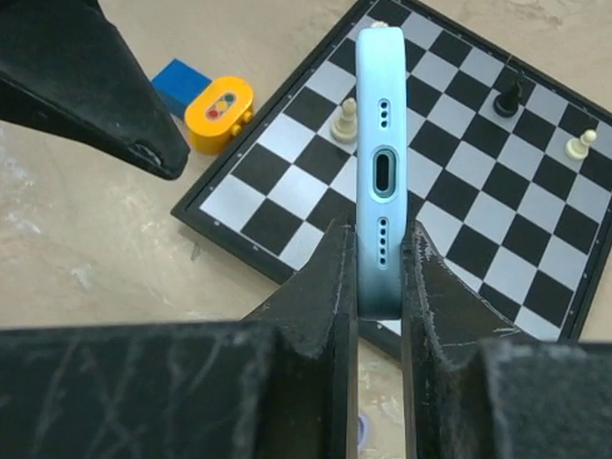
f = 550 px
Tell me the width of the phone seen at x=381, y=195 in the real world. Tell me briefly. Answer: Side to side, the width of the phone seen at x=381, y=195 is about 1.1cm.
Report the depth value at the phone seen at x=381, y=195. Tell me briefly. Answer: Looking through the camera, the phone seen at x=381, y=195 is about 12.4cm away.
